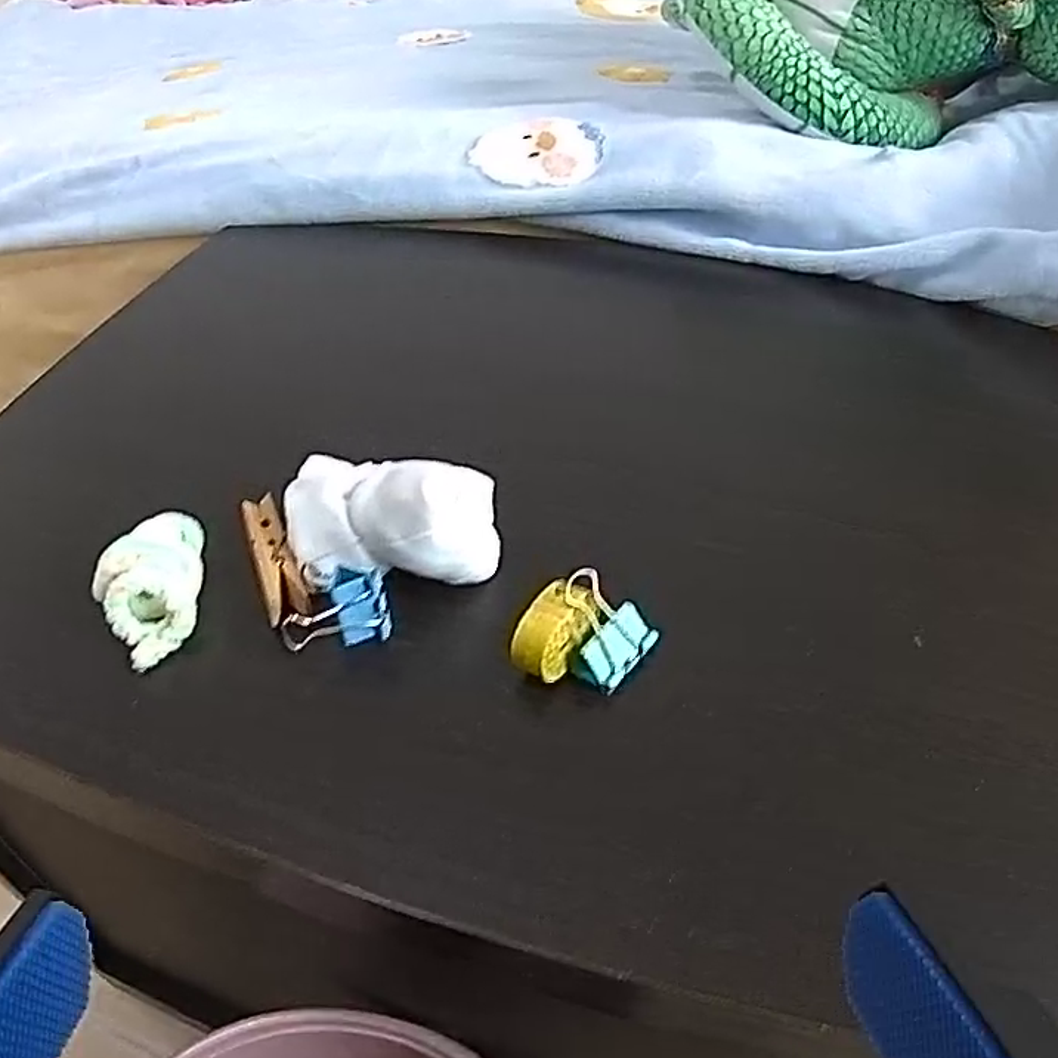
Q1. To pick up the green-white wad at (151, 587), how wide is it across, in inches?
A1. 1.5 in

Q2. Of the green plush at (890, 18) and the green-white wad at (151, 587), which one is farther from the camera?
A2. the green plush

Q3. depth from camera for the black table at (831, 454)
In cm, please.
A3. 33.0 cm

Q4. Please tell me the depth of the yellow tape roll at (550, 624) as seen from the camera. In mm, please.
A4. 259 mm

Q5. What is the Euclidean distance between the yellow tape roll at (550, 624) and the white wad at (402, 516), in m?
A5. 0.057 m

